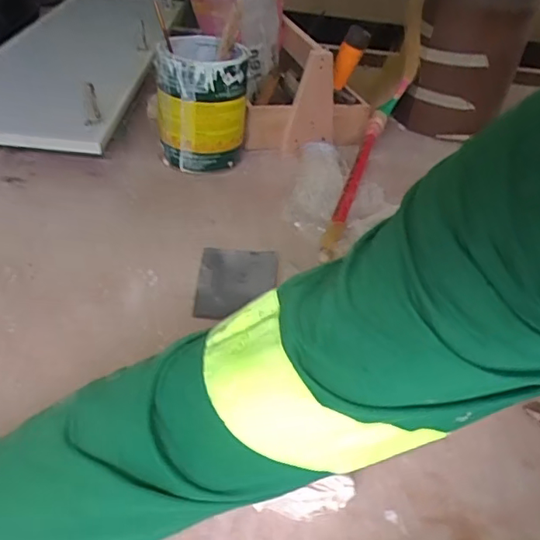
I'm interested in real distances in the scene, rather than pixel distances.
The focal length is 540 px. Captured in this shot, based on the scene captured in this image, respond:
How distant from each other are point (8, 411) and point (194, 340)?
0.380 m

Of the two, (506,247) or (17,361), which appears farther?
(17,361)

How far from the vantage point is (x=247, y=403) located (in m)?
0.251

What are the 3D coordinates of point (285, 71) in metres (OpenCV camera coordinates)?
(0.032, -0.415, 1.126)

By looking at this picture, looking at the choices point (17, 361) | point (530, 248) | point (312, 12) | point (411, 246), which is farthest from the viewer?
point (312, 12)

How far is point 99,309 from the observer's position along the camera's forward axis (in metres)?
0.695

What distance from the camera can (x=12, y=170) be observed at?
0.911m

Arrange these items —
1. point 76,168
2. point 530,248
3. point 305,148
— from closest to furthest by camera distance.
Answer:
1. point 530,248
2. point 76,168
3. point 305,148

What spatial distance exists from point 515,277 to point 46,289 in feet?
2.089

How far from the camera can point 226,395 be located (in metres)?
0.257

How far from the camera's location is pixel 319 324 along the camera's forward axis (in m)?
0.244

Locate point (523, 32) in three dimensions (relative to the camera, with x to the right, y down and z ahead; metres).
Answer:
(0.510, -0.479, 1.082)

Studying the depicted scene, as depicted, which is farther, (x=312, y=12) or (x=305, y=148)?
(x=312, y=12)

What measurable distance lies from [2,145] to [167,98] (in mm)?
292

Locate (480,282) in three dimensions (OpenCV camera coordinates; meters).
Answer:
(0.079, 0.005, 0.202)

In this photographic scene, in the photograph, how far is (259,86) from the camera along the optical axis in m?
1.096

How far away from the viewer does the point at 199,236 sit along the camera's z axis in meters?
0.837

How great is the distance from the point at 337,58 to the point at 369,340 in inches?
37.21

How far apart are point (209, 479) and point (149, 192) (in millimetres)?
729

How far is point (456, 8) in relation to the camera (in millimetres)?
1039

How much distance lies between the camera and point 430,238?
0.219 m

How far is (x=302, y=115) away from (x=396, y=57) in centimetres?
50.5

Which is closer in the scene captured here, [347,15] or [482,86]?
[482,86]
